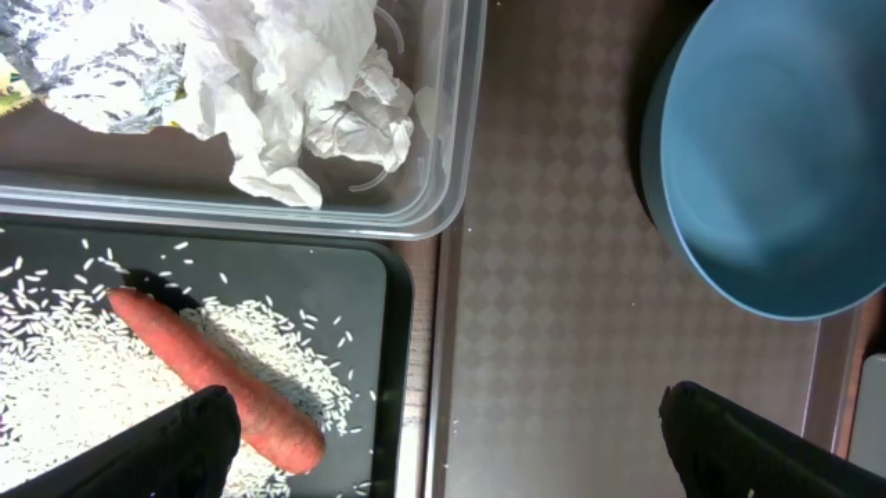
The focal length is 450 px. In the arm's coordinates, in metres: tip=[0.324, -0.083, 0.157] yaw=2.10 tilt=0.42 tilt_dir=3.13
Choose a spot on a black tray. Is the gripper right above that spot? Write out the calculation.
Black tray: pixel (377, 298)
Where the gripper would land: (379, 281)
Error right in the picture ≈ -0.002 m
Error up in the picture ≈ -0.009 m
Picture right, in the arm's axes = (cos(yaw), sin(yaw)) = (cos(2.10), sin(2.10)) = (-0.505, 0.863)
Picture up, in the arm's axes = (-sin(yaw), cos(yaw)) = (-0.863, -0.505)
Move = error right × picture right + error up × picture up = -0.002 × (-0.505, 0.863) + (-0.009) × (-0.863, -0.505) = (0.009, 0.003) m
New position = tip + move = (0.324, -0.083) + (0.009, 0.003) = (0.333, -0.080) m
Distance to move = √(0.009² + 0.003²) = 0.009 m
Lined up (within 0.02 m)? 0.009 < 0.02, so yes
